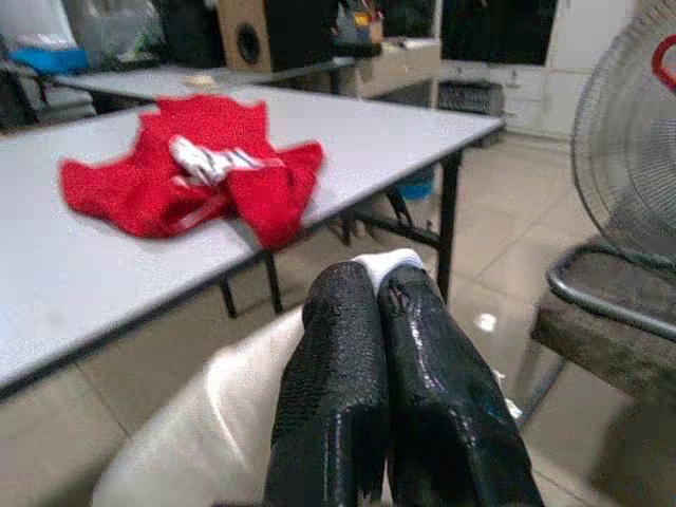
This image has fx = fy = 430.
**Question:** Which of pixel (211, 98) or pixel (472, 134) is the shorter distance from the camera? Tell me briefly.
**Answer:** Pixel (472, 134).

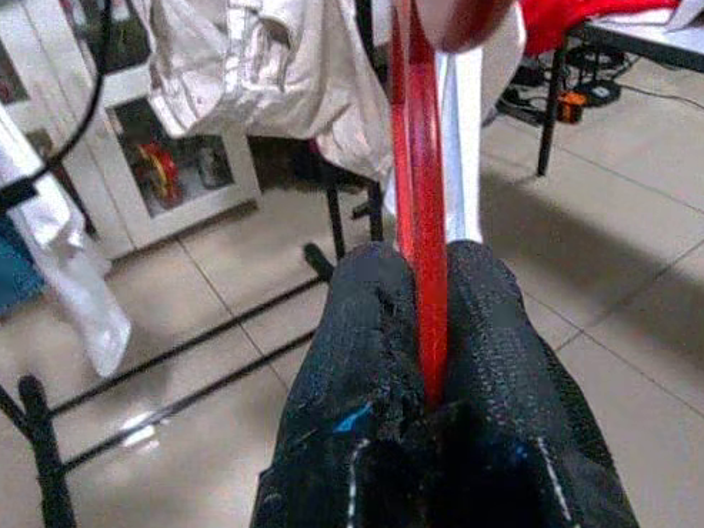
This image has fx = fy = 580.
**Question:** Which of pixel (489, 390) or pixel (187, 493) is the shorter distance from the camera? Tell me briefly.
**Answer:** Pixel (489, 390).

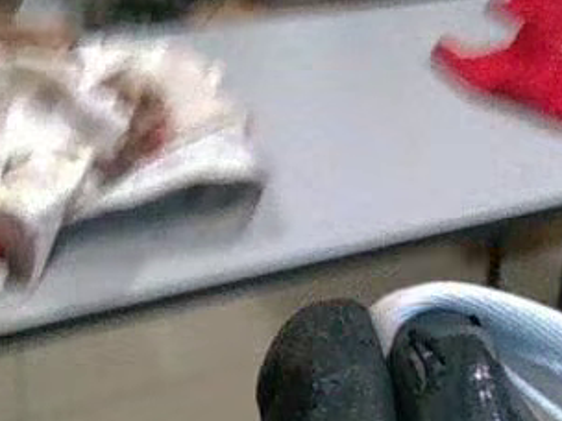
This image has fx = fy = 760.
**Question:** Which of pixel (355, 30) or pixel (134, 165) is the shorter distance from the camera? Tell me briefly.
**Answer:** Pixel (134, 165).

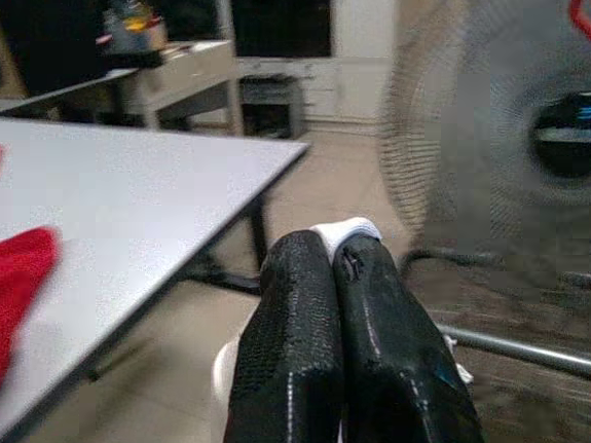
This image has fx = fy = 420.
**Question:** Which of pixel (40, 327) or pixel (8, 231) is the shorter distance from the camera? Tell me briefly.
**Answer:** Pixel (40, 327).

